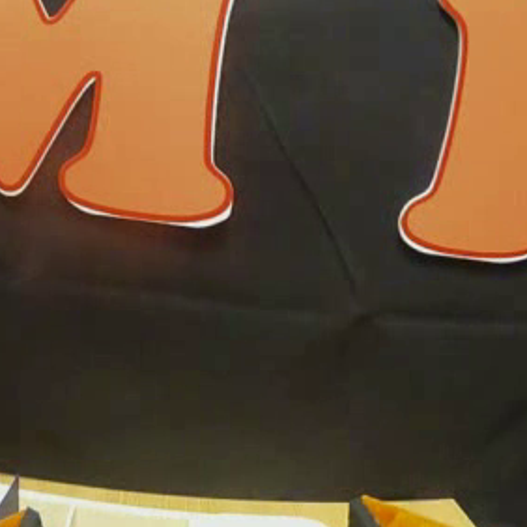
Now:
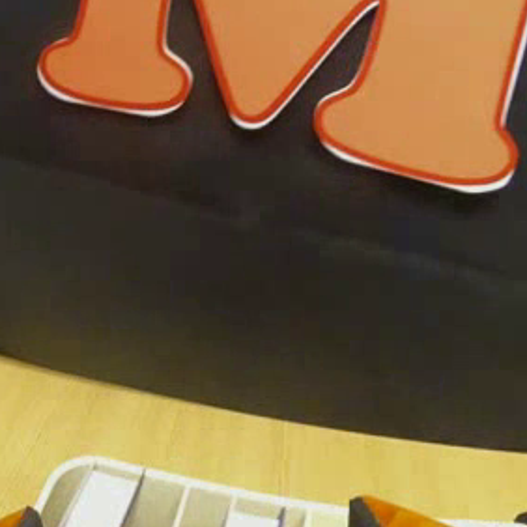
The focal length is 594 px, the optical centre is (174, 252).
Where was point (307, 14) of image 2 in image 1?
[42, 96]
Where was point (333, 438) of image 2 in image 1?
[169, 502]
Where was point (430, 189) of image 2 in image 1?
[165, 230]
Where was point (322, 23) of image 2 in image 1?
[54, 101]
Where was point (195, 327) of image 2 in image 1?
[5, 393]
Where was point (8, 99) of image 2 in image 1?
out of view
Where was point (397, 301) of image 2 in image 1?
[173, 344]
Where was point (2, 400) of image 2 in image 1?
out of view
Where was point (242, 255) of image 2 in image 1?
[26, 314]
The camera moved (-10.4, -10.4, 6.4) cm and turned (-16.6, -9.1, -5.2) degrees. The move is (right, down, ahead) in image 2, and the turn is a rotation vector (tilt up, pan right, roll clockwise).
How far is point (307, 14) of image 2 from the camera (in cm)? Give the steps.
Match in image 1: (42, 96)
Lens distortion: too large to triangulate
Depth by eye: about 34.7 cm
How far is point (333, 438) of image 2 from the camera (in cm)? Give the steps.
Match in image 1: (169, 502)
Lens distortion: too large to triangulate
Depth by eye: about 64.3 cm
